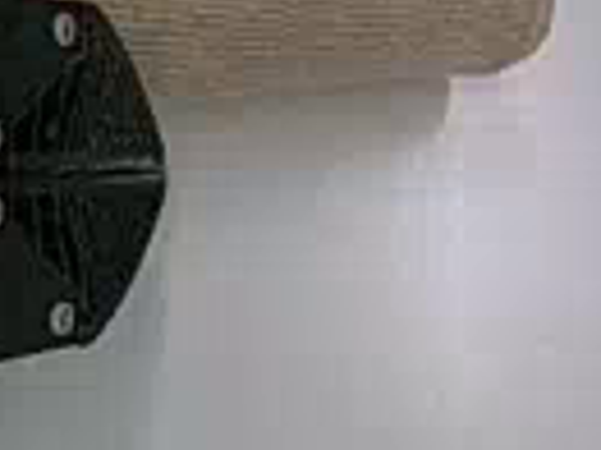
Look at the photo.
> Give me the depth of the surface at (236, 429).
9 inches.
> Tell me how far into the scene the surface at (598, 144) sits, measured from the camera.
13 inches.
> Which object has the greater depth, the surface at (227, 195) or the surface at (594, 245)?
The surface at (594, 245).
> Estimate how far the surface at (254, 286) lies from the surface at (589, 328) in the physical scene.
4 inches.
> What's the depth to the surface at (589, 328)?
12 inches.
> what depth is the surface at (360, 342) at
10 inches.
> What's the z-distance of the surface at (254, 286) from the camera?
10 inches.
